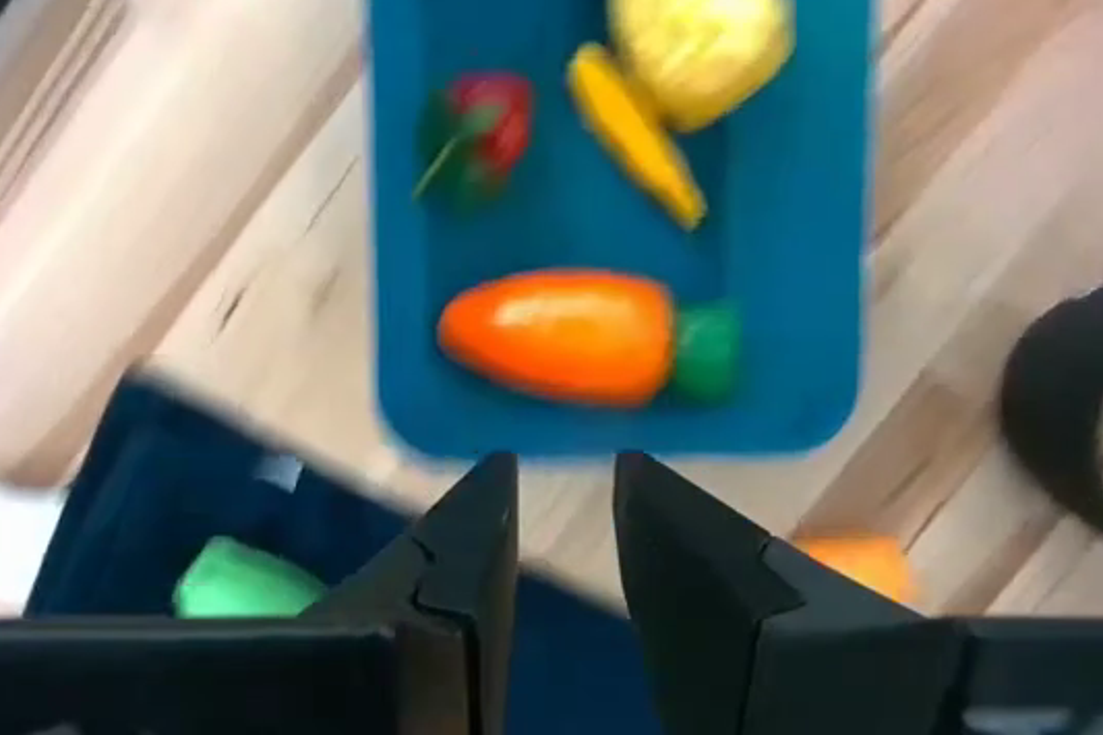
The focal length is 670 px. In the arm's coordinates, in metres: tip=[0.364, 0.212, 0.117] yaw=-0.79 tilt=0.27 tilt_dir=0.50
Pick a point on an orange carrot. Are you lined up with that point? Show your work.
Orange carrot: at (561, 336)
Where the gripper would land: (523, 397)
Offset right in the picture ≈ 0.010 m
Offset up in the picture ≈ 0.020 m
Picture right, in the arm's axes = (cos(yaw), sin(yaw)) = (cos(-0.79), sin(-0.79)) = (0.704, -0.710)
Picture up, in the arm's axes = (-sin(yaw), cos(yaw)) = (0.710, 0.704)
Move = offset right * picture right + offset up * picture up = 0.010 * (0.704, -0.710) + 0.020 * (0.710, 0.704) = (0.021, 0.007) m
Goal = tip + move = (0.364, 0.212) + (0.021, 0.007) = (0.385, 0.219) m
Length of the move = sqrt(0.021^2 + 0.007^2) = 0.022 m
Lined up (within 0.02 m)? 0.022 >= 0.02, so no
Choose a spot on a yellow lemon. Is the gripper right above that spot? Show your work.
Yellow lemon: at (698, 40)
Where the gripper would land: (523, 397)
Offset right in the picture ≈ 0.046 m
Offset up in the picture ≈ 0.100 m
Picture right, in the arm's axes = (cos(yaw), sin(yaw)) = (cos(-0.79), sin(-0.79)) = (0.704, -0.710)
Picture up, in the arm's axes = (-sin(yaw), cos(yaw)) = (0.710, 0.704)
Move = offset right * picture right + offset up * picture up = 0.046 * (0.704, -0.710) + 0.100 * (0.710, 0.704) = (0.103, 0.038) m
Goal = tip + move = (0.364, 0.212) + (0.103, 0.038) = (0.467, 0.250) m
Length of the move = sqrt(0.103^2 + 0.038^2) = 0.110 m
Lined up (within 0.02 m)? 0.110 >= 0.02, so no
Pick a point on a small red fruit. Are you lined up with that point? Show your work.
Small red fruit: at (479, 131)
Where the gripper would land: (523, 397)
Offset right in the picture ≈ -0.014 m
Offset up in the picture ≈ 0.078 m
Picture right, in the arm's axes = (cos(yaw), sin(yaw)) = (cos(-0.79), sin(-0.79)) = (0.704, -0.710)
Picture up, in the arm's axes = (-sin(yaw), cos(yaw)) = (0.710, 0.704)
Move = offset right * picture right + offset up * picture up = -0.014 * (0.704, -0.710) + 0.078 * (0.710, 0.704) = (0.046, 0.065) m
Goal = tip + move = (0.364, 0.212) + (0.046, 0.065) = (0.410, 0.277) m
Length of the move = sqrt(0.046^2 + 0.065^2) = 0.080 m
Lined up (within 0.02 m)? 0.080 >= 0.02, so no
